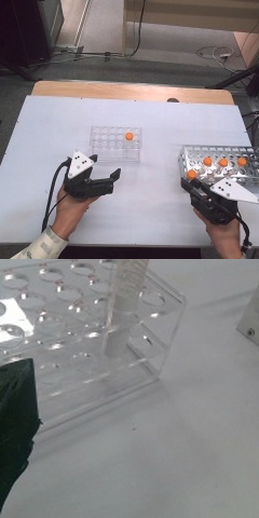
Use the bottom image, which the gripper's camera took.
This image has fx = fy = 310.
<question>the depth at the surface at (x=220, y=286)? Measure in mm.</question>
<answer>382 mm.</answer>
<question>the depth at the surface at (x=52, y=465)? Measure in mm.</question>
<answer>188 mm.</answer>
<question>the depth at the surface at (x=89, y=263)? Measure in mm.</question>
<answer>216 mm.</answer>
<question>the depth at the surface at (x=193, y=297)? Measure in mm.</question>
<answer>354 mm.</answer>
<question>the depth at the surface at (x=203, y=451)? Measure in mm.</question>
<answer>216 mm.</answer>
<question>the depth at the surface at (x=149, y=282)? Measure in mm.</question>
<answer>211 mm.</answer>
